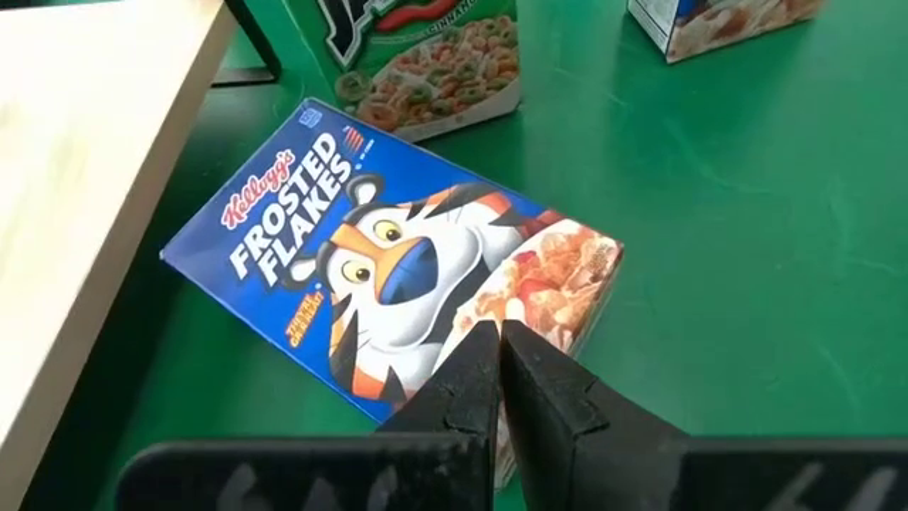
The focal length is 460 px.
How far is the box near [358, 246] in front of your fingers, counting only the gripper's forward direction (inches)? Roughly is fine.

Close to 1 inch.

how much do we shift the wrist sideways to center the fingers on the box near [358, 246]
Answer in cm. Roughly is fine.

Approximately 4 centimetres left.

